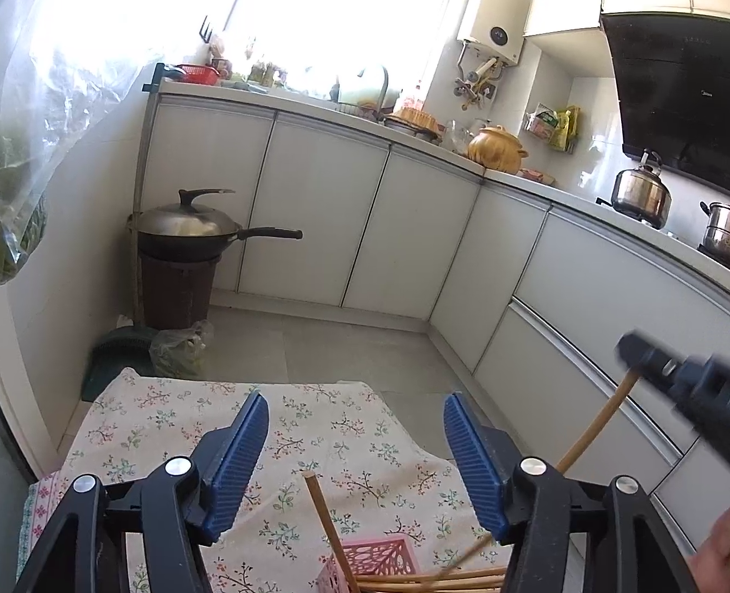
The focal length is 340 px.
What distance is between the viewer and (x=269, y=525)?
325 millimetres

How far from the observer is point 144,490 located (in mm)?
58

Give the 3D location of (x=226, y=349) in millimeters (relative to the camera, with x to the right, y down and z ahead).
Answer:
(-440, 166, 1022)

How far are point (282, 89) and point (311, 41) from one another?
0.321 metres

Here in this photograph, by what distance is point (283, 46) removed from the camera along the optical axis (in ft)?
4.407

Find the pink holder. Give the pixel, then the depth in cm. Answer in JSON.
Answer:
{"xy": [383, 558], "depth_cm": 27.1}

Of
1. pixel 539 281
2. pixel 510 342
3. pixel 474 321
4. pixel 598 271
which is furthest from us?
pixel 474 321

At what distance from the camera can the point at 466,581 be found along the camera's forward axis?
18.8cm

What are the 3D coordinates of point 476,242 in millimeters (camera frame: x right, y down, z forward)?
(425, -208, 1254)

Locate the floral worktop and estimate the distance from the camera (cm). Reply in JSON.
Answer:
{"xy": [164, 429], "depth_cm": 38.6}

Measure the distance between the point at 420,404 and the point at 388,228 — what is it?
0.635 m

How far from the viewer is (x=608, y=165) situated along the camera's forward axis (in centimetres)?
119.9

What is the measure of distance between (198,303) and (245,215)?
345 millimetres

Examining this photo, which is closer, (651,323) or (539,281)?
(651,323)

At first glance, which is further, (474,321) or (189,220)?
(474,321)

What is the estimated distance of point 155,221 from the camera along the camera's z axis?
2.465 ft

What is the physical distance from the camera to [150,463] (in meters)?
0.334

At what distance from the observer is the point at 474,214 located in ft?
4.234

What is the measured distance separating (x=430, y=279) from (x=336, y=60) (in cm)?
120.5
